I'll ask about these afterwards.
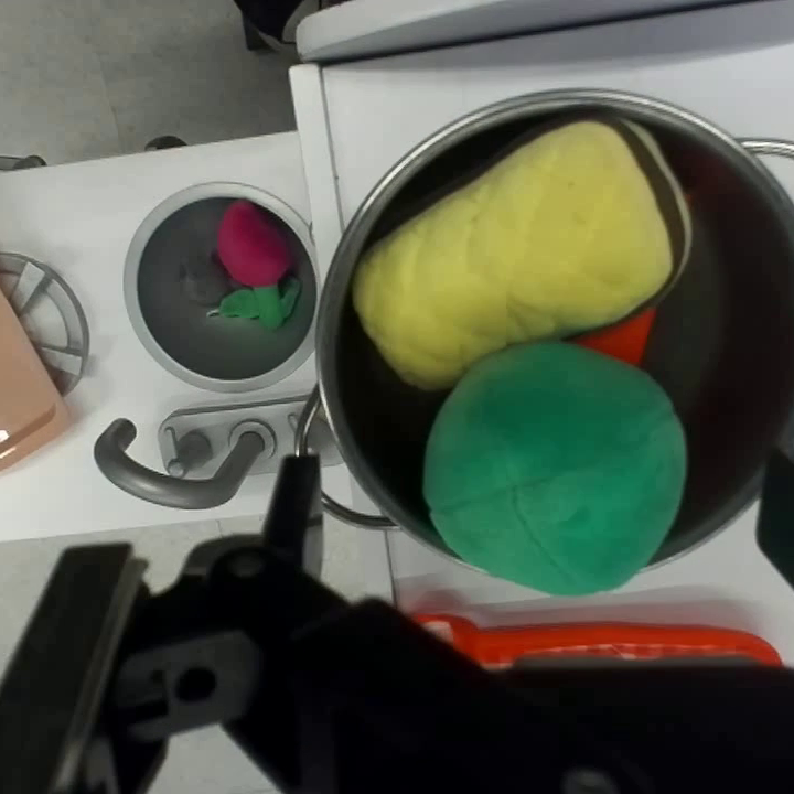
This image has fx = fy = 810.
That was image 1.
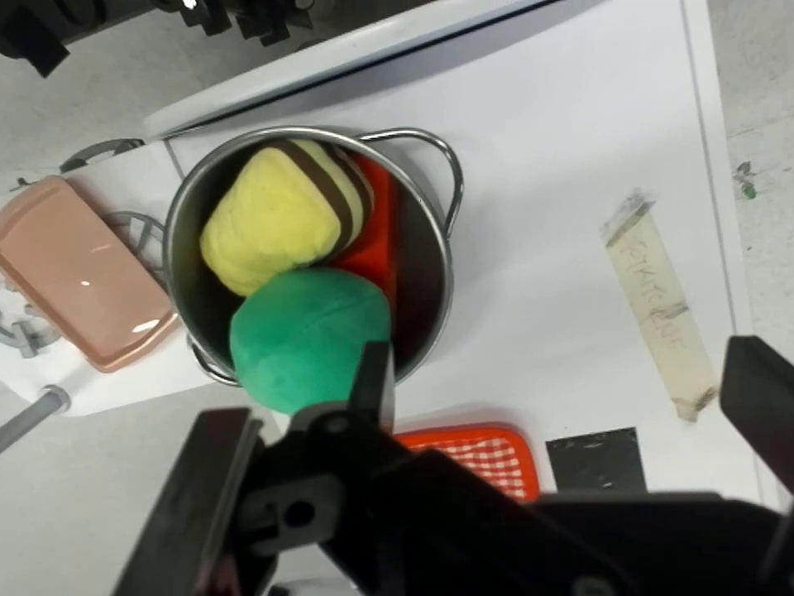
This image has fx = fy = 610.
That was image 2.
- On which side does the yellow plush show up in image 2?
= left
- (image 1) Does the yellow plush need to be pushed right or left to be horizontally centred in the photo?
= left
